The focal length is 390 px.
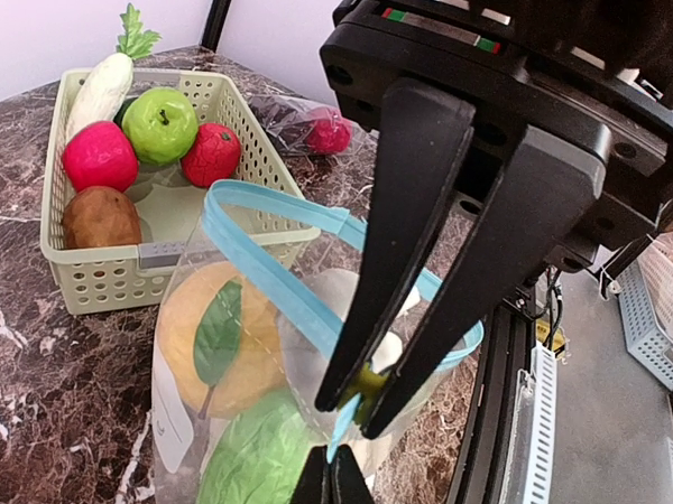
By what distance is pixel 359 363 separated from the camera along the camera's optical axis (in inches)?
3.30

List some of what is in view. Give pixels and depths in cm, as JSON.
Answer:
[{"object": "green leafy vegetable", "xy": [254, 474], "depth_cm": 12.1}, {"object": "orange fruit", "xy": [183, 323], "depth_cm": 14.7}, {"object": "red strawberry", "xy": [212, 152], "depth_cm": 36.8}, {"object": "white radish", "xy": [97, 87], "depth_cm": 32.1}, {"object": "zip-top bag", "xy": [182, 407], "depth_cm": 14.7}, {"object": "brown potato", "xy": [97, 216], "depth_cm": 25.2}]

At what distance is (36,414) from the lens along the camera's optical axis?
0.616 ft

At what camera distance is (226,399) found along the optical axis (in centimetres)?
13.9

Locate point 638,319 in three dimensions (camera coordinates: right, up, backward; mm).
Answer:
(576, -126, -568)

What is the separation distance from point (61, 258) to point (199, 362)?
127 mm

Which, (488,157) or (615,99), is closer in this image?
(615,99)

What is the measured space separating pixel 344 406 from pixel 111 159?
1.015ft

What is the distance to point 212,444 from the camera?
137 mm

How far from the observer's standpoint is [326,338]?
0.121m

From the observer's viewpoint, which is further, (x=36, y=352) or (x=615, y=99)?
(x=36, y=352)

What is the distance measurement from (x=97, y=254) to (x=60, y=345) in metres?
0.093

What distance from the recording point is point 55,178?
244 mm

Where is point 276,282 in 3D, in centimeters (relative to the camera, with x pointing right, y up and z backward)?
(-2.0, -1.0, -13.0)

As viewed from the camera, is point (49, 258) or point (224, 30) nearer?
point (49, 258)

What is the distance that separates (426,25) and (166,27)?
2.557 ft

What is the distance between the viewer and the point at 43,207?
20.5 cm

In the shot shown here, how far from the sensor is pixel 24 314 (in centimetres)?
22.7
